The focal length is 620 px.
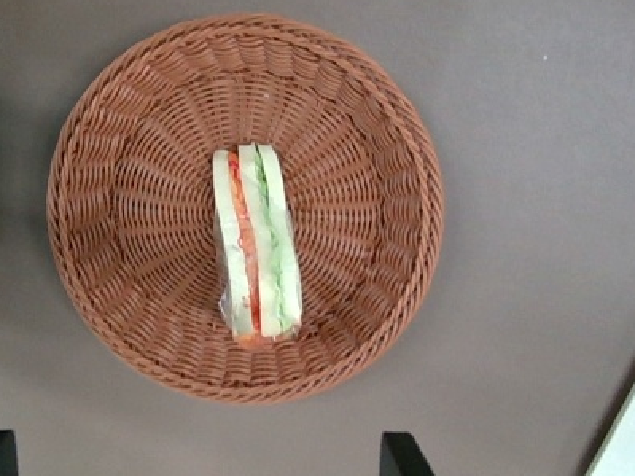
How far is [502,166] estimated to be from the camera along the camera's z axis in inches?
19.84

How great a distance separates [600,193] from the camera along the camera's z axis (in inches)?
20.14

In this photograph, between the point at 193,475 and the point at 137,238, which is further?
the point at 193,475

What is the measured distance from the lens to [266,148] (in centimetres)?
46.2

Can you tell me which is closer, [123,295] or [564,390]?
[123,295]

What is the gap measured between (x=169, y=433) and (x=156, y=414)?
22 mm

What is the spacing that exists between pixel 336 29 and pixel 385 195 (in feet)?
0.43

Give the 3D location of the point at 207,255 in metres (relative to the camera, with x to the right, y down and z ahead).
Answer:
(-0.090, 0.014, 0.498)

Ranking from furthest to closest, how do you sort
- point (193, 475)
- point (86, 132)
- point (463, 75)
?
1. point (193, 475)
2. point (463, 75)
3. point (86, 132)

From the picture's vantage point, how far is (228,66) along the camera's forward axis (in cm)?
46.3

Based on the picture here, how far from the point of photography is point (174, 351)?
49.5cm

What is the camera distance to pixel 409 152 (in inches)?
17.56

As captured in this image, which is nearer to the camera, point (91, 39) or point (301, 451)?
point (91, 39)

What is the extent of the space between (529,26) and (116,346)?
1.308 feet

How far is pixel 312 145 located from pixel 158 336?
198 millimetres

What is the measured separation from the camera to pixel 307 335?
0.51m

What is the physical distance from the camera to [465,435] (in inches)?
22.02

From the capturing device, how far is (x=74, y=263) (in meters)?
0.46

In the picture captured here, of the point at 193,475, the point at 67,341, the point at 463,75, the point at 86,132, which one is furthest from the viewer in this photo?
the point at 193,475

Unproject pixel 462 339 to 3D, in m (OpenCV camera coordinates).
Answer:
(0.121, 0.086, 0.537)

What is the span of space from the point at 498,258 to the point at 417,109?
0.14m

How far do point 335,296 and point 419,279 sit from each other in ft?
0.25

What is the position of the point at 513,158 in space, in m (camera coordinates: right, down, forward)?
(0.152, -0.062, 0.503)
